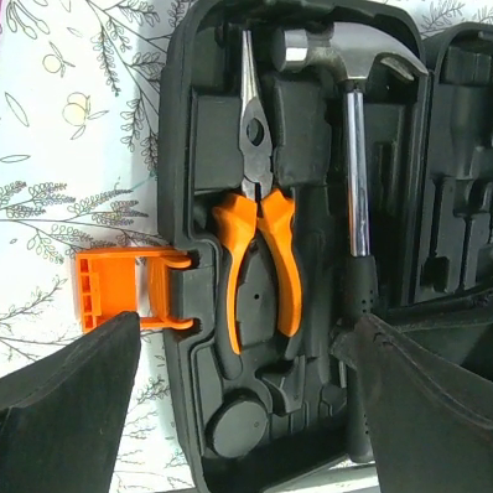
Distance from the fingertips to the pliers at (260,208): 93 mm.
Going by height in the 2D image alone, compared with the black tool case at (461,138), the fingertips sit lower.
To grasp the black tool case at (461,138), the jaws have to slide right.
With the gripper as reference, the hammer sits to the right.
